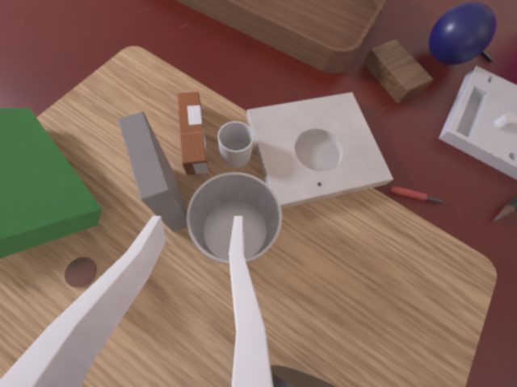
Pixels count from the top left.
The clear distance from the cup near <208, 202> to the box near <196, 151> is 3 centimeters.
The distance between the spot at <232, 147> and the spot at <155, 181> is 13 centimeters.
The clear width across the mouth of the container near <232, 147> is 3 centimeters.
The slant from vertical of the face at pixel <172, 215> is 0 degrees.
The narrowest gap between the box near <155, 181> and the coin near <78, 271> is 7 centimeters.
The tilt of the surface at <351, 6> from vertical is 90 degrees.
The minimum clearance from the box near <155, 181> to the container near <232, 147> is 5 centimeters.
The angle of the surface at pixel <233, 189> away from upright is 7 degrees.
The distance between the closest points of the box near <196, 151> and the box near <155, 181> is 1 centimeter.
